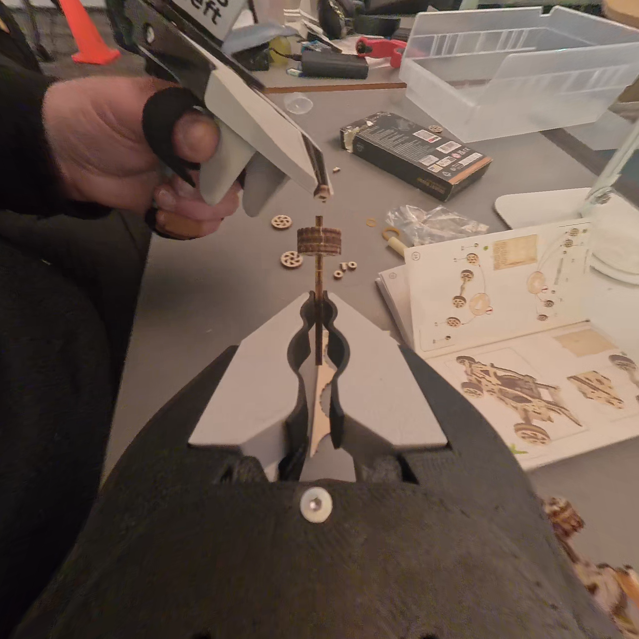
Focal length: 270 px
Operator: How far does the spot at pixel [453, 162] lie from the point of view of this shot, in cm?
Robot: I'd say 33.0 cm.
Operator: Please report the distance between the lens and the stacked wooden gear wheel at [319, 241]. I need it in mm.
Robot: It's 124 mm away.
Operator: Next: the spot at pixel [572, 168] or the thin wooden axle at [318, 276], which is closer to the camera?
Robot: It's the thin wooden axle at [318, 276].
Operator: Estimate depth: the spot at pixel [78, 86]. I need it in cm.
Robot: About 15.4 cm from the camera.
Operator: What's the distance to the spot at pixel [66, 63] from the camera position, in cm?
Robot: Looks like 235.0 cm.
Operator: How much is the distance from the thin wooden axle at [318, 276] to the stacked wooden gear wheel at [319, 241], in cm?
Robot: 1.7 cm
